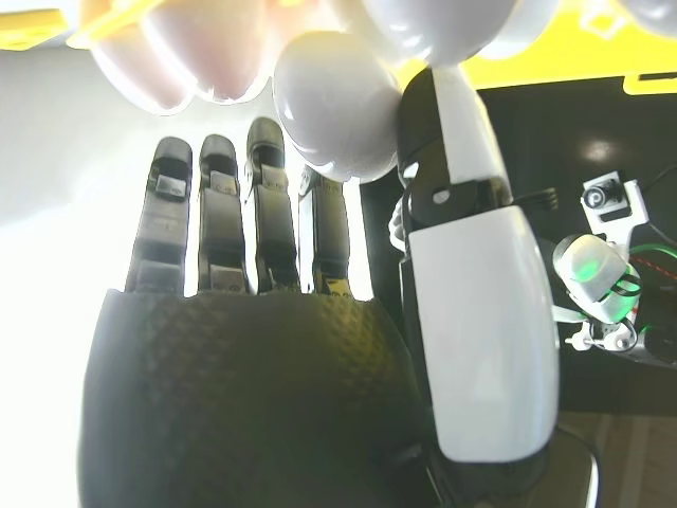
What's the camera's distance to point (26, 128)?
27.1 centimeters

What is the Euclidean distance between point (22, 67) and point (48, 142)?
6.6 centimeters

How far is point (109, 199) from where the picture was taken?
31.2 centimeters

